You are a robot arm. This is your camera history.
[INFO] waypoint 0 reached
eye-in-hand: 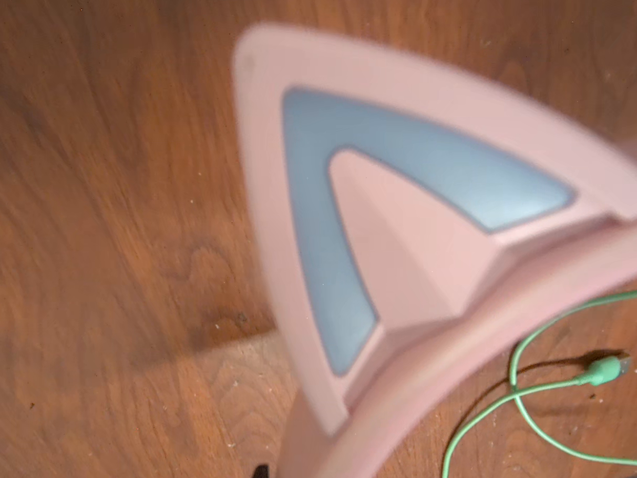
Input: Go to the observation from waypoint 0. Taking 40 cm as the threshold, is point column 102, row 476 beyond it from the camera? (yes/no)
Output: No.
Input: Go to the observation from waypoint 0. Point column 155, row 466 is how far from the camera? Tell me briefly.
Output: Maybe 17.7 cm.
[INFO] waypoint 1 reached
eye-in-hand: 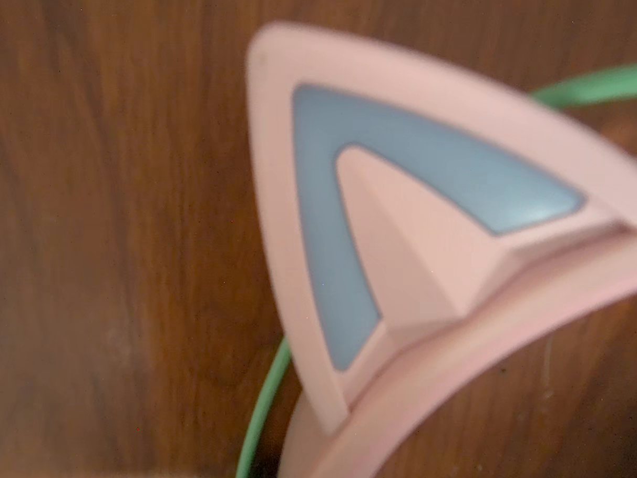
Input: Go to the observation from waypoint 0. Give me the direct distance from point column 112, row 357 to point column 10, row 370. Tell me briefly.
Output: About 4.3 cm.
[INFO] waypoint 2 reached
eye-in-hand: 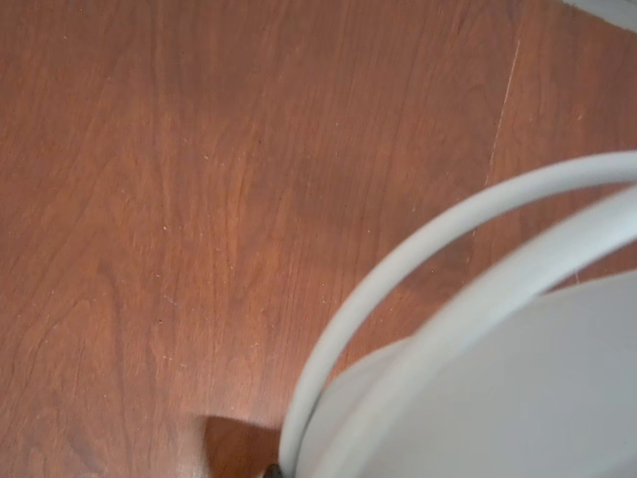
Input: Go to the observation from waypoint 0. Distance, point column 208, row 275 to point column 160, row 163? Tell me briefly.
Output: The distance is about 4.6 cm.
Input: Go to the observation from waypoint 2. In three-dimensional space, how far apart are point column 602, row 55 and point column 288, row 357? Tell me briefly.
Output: They're about 32.2 cm apart.
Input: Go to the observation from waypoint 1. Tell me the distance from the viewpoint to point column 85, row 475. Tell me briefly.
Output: Maybe 8.0 cm.
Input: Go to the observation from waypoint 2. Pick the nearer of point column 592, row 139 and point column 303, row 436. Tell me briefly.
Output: The nearer one is point column 303, row 436.
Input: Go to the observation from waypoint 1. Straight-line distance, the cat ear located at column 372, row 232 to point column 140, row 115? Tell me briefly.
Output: I'd say 4.4 cm.
